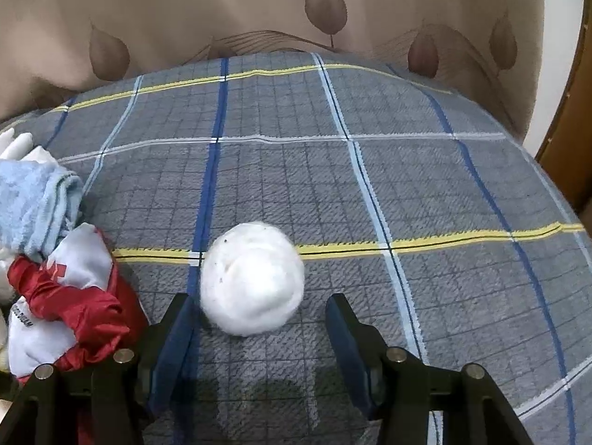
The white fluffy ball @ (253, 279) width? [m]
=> 0.04 metres
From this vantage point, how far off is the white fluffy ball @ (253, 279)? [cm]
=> 10 centimetres
